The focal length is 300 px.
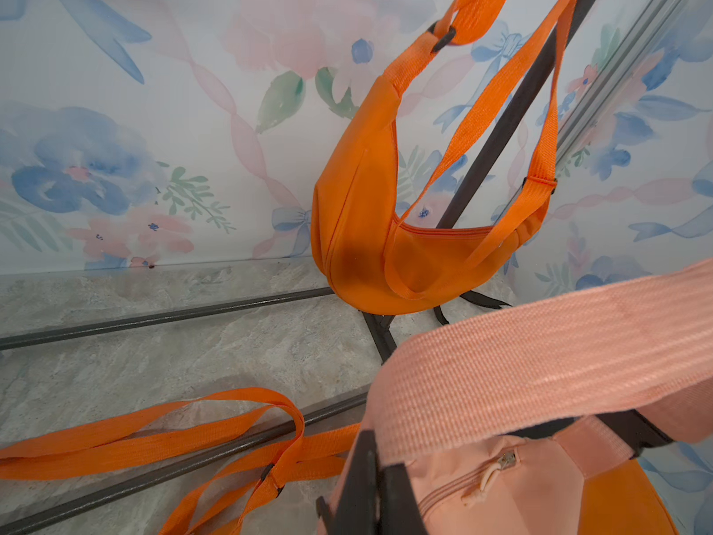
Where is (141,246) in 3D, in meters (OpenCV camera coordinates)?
(-0.327, -0.029, 0.484)

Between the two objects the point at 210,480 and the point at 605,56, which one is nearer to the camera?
the point at 210,480

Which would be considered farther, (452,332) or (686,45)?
(686,45)

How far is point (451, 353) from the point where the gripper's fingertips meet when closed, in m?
0.04

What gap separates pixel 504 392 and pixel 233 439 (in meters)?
0.37

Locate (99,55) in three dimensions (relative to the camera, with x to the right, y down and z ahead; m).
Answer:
(-0.256, -0.200, 0.325)

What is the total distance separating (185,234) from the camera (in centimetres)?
49.6

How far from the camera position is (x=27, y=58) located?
0.31 m

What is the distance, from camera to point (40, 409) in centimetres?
34.4

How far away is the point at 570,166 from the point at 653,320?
0.67m

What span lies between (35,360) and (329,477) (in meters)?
0.37

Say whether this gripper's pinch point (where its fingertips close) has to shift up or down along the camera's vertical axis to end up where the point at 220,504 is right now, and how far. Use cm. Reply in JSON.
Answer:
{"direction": "down", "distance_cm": 17.8}

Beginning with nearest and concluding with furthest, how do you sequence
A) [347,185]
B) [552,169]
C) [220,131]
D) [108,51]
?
[347,185]
[552,169]
[108,51]
[220,131]

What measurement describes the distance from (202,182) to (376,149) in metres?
0.32

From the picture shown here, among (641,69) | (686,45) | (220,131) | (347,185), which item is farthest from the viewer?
(641,69)

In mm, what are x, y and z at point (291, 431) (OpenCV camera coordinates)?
(-79, 192, 377)

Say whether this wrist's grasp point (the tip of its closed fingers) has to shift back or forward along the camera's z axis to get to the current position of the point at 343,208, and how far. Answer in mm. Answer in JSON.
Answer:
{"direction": "forward", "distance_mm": 167}

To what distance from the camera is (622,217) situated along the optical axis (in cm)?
54.2

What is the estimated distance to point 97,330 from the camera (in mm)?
399

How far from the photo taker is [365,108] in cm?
22.7

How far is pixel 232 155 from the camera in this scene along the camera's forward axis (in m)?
0.44

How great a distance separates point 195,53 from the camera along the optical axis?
13.69 inches

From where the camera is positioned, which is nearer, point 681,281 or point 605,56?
point 681,281

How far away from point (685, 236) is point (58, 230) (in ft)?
3.10

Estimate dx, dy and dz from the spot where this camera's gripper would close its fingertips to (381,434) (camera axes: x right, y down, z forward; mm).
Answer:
(0, -7, -9)

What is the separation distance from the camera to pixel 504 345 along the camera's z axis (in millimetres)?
97

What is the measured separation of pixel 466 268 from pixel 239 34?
34.9 cm
